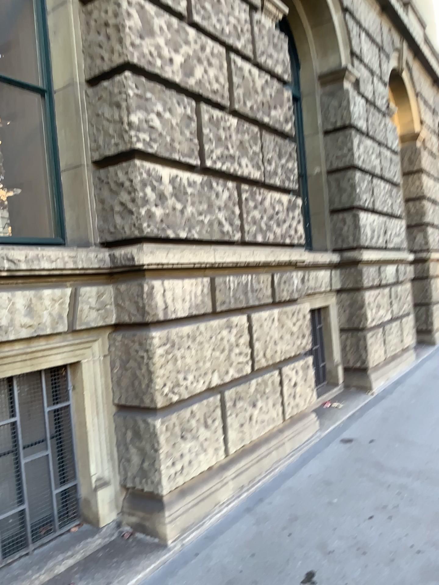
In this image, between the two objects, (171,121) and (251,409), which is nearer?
(171,121)

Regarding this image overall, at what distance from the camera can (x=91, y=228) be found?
2.99m

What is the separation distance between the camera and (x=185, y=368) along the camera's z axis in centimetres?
309

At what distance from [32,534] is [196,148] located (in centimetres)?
256

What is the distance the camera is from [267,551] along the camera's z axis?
2.72 metres

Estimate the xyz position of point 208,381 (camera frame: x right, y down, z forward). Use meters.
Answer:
(-0.07, 0.64, 3.27)

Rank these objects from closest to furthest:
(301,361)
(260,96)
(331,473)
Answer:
(331,473) → (260,96) → (301,361)

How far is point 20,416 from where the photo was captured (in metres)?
2.64

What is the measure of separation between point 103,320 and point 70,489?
103cm

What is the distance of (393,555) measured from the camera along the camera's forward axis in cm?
260

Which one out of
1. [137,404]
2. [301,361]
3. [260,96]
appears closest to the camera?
[137,404]

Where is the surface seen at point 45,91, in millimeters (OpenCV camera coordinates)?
(-1117, -1260, 3133)

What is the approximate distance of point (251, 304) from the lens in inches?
149

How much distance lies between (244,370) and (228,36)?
2.56m

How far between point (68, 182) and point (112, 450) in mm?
1710

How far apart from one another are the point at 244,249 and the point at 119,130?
4.35ft

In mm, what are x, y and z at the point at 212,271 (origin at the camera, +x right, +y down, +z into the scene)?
(-41, -99, 3367)

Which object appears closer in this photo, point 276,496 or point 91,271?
point 91,271

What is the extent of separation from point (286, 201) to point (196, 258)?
4.85ft

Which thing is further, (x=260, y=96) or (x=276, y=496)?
(x=260, y=96)

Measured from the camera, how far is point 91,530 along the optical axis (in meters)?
2.93

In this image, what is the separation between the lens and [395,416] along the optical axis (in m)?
4.77

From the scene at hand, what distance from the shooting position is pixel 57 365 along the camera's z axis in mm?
2891
